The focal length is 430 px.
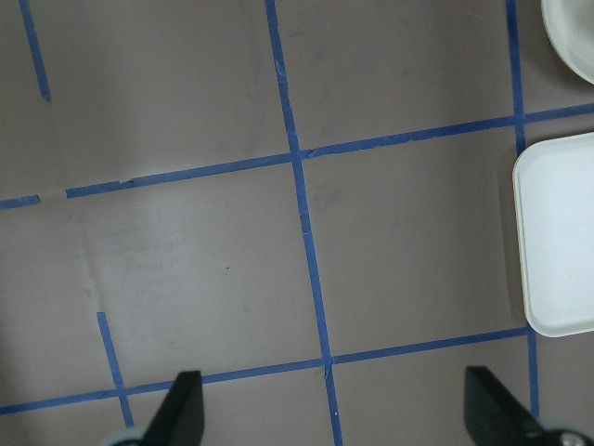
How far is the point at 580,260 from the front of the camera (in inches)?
18.96

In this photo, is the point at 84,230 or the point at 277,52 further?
the point at 84,230

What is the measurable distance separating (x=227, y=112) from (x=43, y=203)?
8.86 inches

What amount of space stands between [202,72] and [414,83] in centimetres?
21.8

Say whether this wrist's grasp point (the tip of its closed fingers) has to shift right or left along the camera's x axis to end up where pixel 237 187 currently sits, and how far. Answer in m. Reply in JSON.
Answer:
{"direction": "left", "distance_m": 0.079}

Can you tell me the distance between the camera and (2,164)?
0.461 m

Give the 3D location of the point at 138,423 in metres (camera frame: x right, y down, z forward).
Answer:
(-0.194, 0.243, 0.523)

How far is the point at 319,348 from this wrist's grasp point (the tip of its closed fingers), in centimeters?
35.5

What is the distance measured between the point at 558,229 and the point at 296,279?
294 mm

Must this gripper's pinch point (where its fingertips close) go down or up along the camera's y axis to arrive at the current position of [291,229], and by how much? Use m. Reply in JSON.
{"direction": "up", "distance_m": 0.050}

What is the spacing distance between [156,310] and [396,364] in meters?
0.286

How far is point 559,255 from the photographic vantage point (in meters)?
0.480

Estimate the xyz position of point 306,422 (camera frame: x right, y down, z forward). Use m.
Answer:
(0.009, 0.241, 0.523)

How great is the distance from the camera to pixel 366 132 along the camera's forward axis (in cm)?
45.6

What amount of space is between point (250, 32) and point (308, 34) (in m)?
0.059

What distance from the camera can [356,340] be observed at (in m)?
0.502

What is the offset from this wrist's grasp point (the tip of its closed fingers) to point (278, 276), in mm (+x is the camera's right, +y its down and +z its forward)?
(-34, 2, 326)

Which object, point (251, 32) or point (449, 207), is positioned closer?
point (251, 32)

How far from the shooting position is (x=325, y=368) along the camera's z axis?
0.508 metres

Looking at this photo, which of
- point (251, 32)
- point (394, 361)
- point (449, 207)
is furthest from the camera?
point (394, 361)

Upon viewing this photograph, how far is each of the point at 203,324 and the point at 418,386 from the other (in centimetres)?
26.3

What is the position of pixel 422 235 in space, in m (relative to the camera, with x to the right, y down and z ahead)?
(0.137, 0.014, 0.478)

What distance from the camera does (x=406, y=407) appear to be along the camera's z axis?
519 mm

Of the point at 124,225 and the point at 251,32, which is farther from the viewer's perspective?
the point at 124,225

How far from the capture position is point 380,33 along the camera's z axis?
437mm

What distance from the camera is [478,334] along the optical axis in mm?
501

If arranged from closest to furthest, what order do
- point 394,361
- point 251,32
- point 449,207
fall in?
1. point 251,32
2. point 449,207
3. point 394,361
